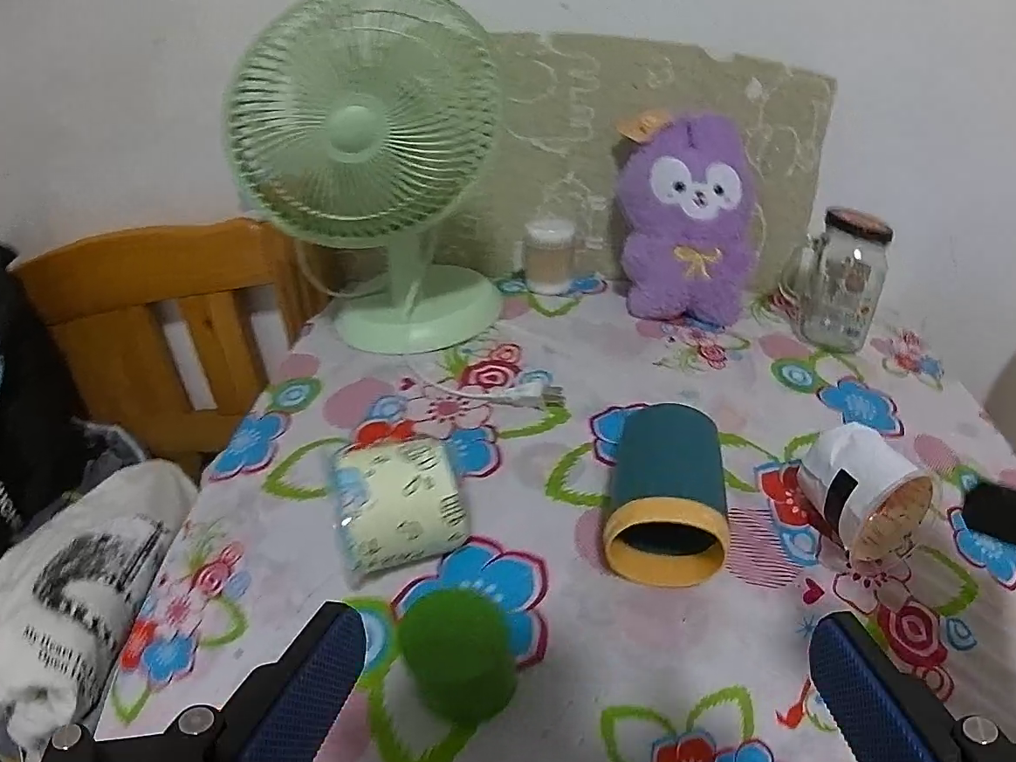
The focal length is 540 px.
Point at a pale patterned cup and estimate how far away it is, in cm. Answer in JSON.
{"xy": [396, 512], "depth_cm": 25.8}
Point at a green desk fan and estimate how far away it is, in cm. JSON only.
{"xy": [370, 159], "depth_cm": 31.7}
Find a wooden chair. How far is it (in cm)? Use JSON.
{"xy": [150, 315], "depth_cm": 55.6}
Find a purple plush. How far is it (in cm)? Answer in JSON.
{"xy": [687, 215], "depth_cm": 47.5}
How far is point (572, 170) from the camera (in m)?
0.530
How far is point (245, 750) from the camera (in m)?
0.060
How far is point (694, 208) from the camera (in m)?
0.473
